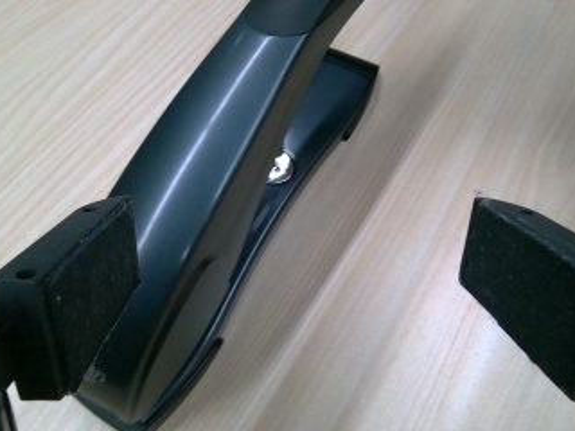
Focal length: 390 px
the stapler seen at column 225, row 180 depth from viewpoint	12.4 centimeters.
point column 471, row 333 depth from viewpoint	18.1 centimeters.
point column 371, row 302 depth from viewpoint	18.7 centimeters.
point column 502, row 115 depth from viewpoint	24.0 centimeters.
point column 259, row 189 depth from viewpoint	14.9 centimeters.
